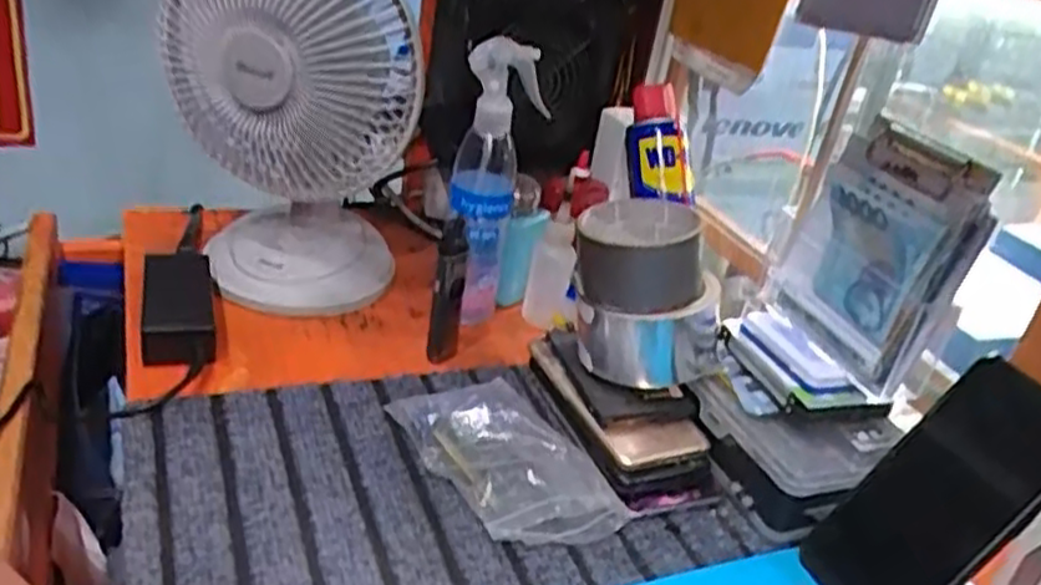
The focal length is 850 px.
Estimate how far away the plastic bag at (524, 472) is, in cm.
51.4
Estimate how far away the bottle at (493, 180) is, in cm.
65.5
